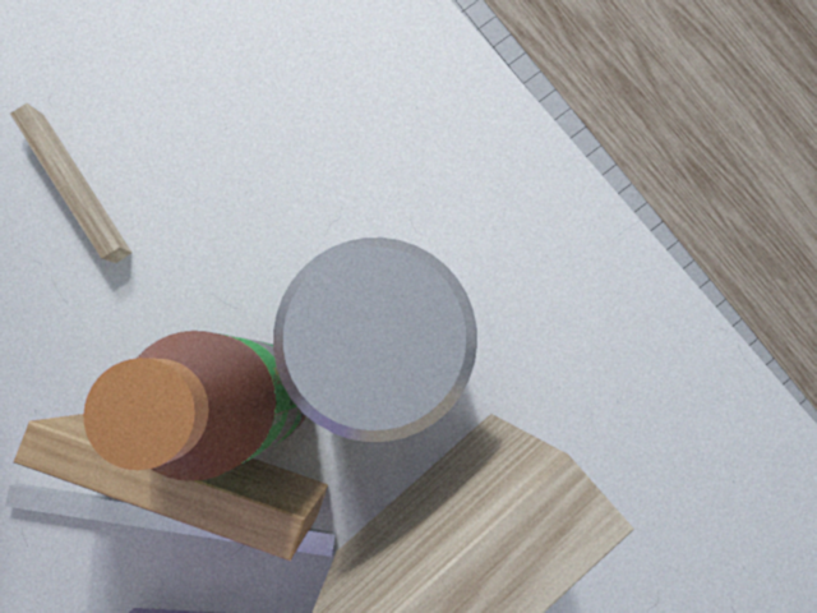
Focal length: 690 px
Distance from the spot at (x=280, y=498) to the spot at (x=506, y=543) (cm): 13
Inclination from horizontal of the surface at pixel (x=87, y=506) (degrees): 0
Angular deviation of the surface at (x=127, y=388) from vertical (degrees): 90
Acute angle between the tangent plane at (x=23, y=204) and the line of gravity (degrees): 90
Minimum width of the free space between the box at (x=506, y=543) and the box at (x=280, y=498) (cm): 2
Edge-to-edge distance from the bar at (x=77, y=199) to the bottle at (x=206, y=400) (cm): 7
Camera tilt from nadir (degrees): 5
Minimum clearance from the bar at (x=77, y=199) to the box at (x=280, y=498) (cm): 7
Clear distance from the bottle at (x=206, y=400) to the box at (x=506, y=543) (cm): 6
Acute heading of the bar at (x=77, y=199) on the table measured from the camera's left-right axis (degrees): 56
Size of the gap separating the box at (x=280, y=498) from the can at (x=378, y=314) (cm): 4
